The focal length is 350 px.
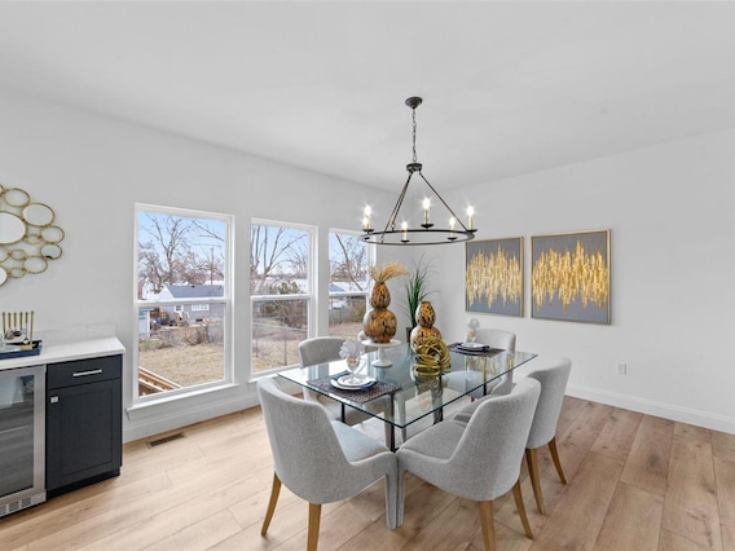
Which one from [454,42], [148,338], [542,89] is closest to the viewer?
[454,42]

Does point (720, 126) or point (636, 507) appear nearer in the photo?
point (636, 507)

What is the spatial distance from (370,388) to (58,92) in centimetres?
296

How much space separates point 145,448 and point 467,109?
3.68m

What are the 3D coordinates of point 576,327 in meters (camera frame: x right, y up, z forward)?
(2.32, -0.59, 3.99)

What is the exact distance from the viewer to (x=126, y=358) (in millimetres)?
2834

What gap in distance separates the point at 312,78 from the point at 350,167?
5.86 ft

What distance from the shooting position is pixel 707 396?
3278 mm

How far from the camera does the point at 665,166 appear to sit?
11.4 ft

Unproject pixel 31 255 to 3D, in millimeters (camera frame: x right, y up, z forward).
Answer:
(-2436, 144, 2427)

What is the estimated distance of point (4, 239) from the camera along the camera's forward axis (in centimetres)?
232

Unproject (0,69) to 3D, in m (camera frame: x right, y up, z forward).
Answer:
(-2.31, 1.30, 2.10)

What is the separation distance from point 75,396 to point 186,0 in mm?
2387

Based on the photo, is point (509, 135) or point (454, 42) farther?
point (509, 135)

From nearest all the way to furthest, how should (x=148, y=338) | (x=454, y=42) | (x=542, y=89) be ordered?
(x=454, y=42) < (x=542, y=89) < (x=148, y=338)

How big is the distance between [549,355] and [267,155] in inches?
153

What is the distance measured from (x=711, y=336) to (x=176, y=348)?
16.0ft

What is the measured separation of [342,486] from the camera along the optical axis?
1.57 metres

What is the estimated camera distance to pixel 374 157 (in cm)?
368

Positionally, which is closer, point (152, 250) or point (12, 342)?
point (12, 342)

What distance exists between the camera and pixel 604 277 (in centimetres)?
377

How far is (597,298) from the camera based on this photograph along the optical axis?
381cm

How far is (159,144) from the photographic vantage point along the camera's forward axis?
3014 mm
